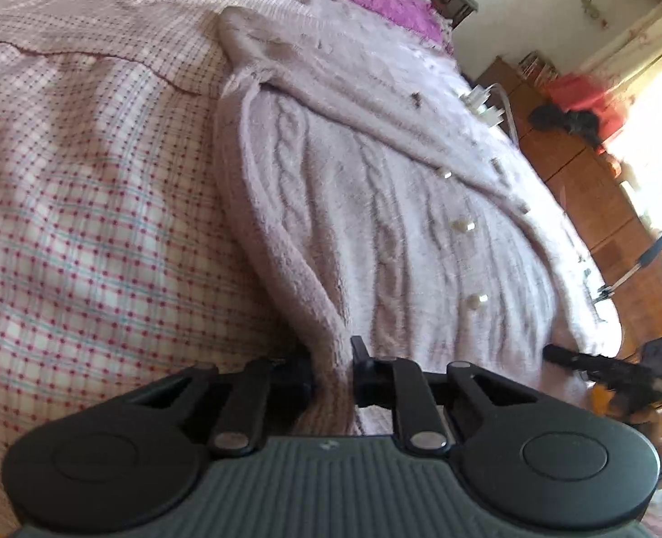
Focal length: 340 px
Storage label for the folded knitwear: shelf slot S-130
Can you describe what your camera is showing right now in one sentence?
A pale pink cable-knit garment with pearl-like buttons lies on a checked bedsheet, with part of it between the black gripper's jaws and wooden furniture in the background.

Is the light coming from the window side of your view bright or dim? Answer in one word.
Bright

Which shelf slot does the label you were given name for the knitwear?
Slot S-130

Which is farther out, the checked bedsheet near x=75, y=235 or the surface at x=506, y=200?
the surface at x=506, y=200

